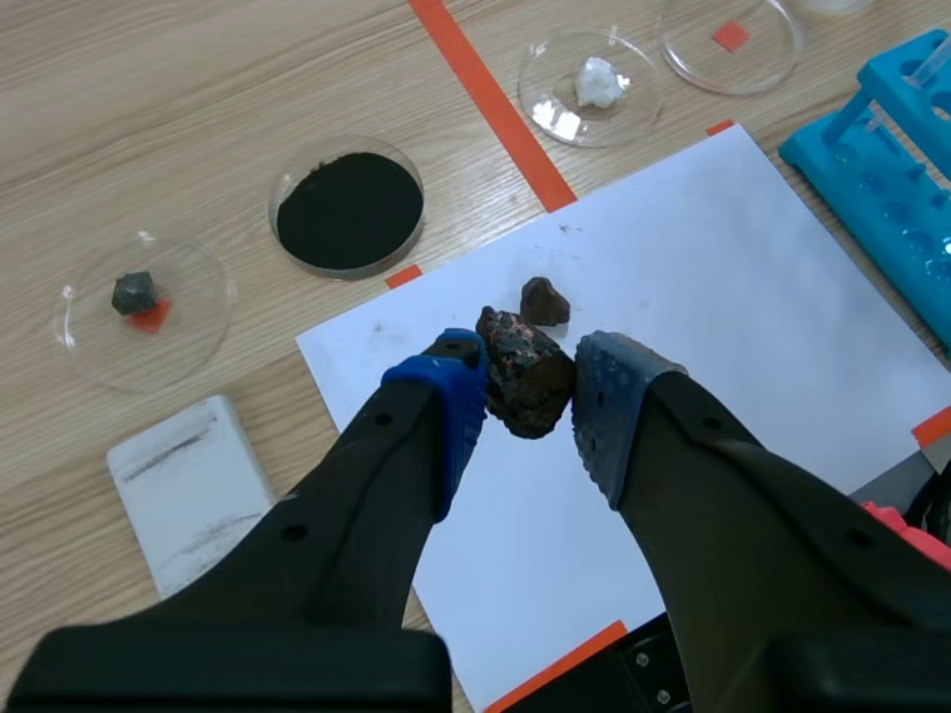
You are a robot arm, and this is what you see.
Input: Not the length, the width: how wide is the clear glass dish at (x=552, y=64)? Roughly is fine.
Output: Around 9 cm, I'd say.
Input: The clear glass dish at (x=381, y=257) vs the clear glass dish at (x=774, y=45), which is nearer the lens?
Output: The clear glass dish at (x=381, y=257), it seems.
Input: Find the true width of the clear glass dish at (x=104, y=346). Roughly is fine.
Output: I'd estimate 9 cm.
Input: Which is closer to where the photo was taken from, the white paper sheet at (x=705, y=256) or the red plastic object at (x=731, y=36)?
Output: The white paper sheet is the nearer one.
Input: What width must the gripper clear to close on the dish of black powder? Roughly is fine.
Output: Around 8 cm, I'd say.
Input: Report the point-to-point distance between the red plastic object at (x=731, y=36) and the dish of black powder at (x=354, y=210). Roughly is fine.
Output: ~27 cm
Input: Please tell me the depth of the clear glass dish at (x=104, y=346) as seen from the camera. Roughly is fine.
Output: 31 cm or so.
